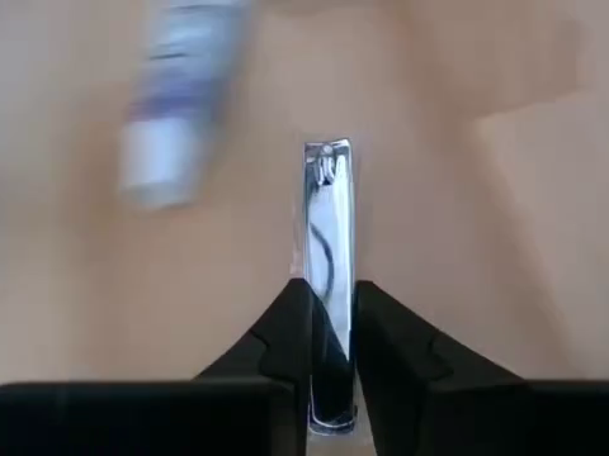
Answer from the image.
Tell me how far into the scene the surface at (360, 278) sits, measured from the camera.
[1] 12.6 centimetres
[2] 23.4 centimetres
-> 1
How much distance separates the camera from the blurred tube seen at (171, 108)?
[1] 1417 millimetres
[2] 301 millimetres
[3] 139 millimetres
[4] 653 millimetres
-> 3
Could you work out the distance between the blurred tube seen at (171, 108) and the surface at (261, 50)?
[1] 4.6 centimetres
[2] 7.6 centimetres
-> 1
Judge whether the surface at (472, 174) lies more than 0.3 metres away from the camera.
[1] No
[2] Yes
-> 1
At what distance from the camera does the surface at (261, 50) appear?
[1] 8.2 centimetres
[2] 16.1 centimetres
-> 2
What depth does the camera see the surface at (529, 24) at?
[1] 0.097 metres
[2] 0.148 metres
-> 2
